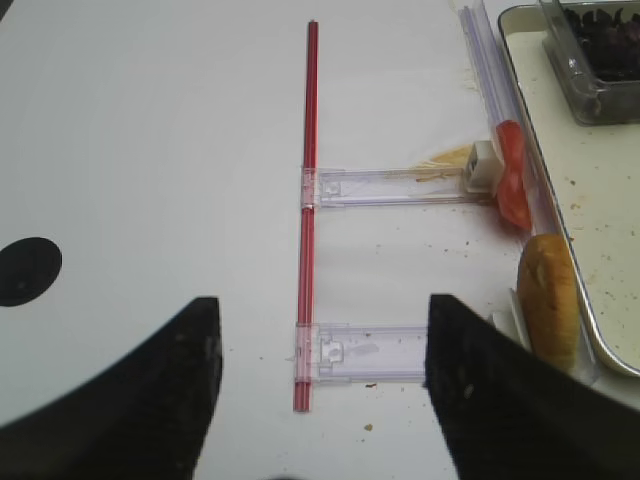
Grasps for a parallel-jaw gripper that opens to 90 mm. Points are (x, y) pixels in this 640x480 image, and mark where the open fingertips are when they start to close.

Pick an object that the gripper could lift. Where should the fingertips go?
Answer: [[452, 166], [529, 167]]

